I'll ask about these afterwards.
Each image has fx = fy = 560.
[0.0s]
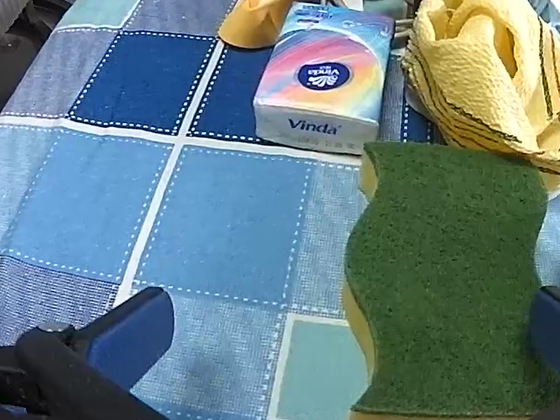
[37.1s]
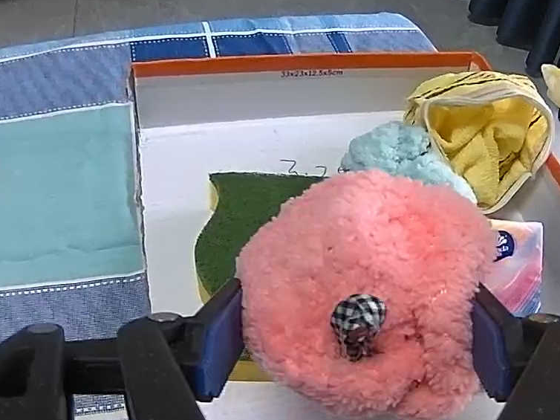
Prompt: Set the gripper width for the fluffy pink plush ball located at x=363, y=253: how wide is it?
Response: Width-wise, the fluffy pink plush ball located at x=363, y=253 comes in at 5.5 centimeters.

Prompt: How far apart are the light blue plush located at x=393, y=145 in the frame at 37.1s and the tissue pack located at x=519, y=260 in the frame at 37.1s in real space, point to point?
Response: In the real scene, the light blue plush located at x=393, y=145 in the frame at 37.1s and the tissue pack located at x=519, y=260 in the frame at 37.1s are separated by 7.4 centimeters, point to point.

